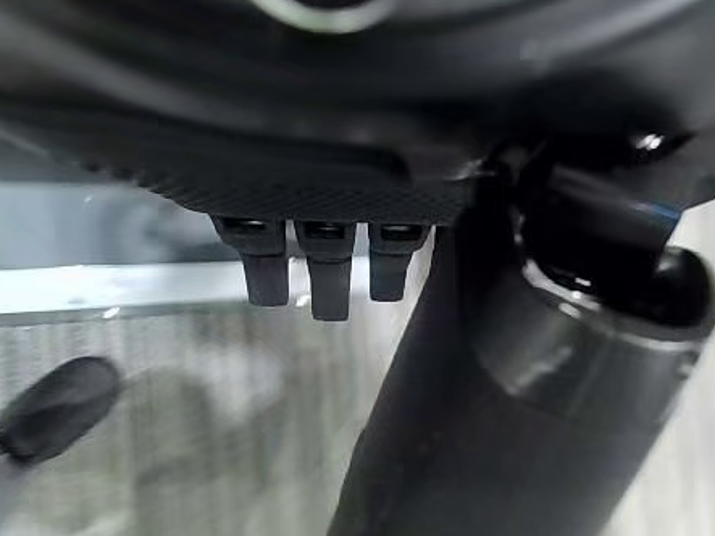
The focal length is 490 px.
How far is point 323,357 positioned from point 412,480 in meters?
0.529

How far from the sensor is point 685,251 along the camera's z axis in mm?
66

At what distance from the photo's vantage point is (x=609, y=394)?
2.35 inches

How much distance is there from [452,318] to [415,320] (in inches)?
0.43

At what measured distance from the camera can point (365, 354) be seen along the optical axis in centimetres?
61.0

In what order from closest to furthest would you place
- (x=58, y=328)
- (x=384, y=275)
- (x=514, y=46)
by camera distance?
(x=514, y=46) < (x=384, y=275) < (x=58, y=328)

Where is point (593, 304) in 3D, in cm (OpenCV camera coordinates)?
(2.9, 0.5, 5.9)

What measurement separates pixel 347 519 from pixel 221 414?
1.650 ft

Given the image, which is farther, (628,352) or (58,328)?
(58,328)

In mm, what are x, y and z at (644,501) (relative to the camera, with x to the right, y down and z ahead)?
(448, 363, 710)

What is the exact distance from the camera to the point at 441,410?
2.69 inches

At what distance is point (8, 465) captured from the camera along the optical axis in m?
0.426

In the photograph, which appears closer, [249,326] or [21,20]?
[21,20]

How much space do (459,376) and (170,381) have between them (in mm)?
533

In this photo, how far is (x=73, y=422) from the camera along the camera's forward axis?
0.473 m

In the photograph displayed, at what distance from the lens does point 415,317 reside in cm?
7.8

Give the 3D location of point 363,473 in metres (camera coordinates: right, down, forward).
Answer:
(0.001, 0.036, 0.082)

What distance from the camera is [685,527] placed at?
2.381ft

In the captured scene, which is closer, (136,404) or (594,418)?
(594,418)

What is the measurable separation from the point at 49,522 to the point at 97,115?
57.5cm

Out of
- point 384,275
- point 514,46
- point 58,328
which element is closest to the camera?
point 514,46

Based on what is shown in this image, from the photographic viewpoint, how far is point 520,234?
0.205 ft
